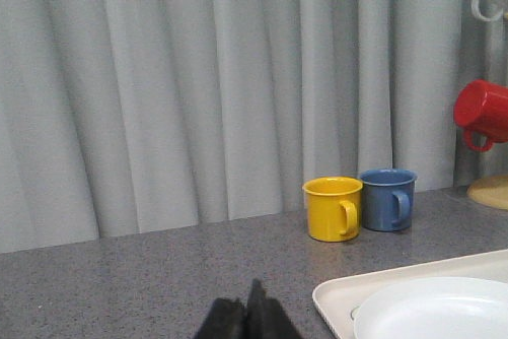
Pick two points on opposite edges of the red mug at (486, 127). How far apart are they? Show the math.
Real span ~ 9.8 cm
Edge pixels: (480, 150), (498, 85)
Apparent span = sqrt((498 - 480)**2 + (150 - 85)**2) = 67 px
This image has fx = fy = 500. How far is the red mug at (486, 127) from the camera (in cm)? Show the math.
Depth = focal length * real span / apparent span = 500 * 9.8 / 67 = 73.1 cm
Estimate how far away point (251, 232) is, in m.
0.71
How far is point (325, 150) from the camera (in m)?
0.76
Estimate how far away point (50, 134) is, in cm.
66.7
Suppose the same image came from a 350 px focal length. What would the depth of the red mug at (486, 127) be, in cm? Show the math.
Depth = focal length * real span / apparent span = 350 * 9.8 / 67 = 51.2 cm
